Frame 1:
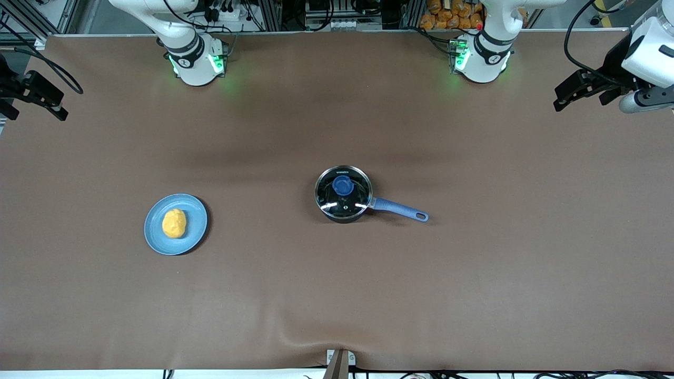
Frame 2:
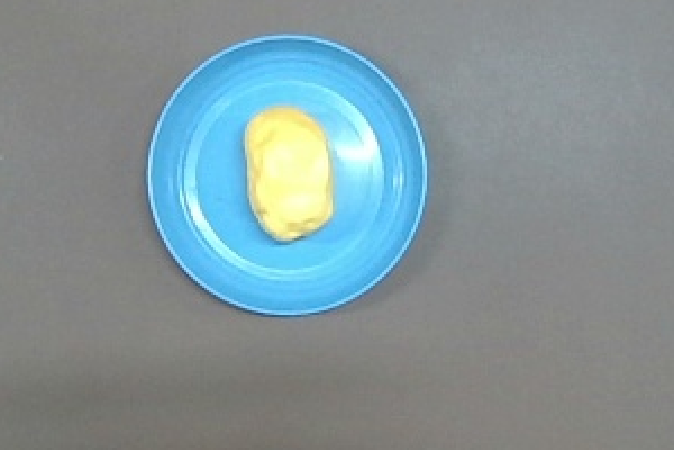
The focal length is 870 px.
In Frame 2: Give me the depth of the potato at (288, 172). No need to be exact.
about 59 centimetres

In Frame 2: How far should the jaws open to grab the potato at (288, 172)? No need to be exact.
about 6 centimetres

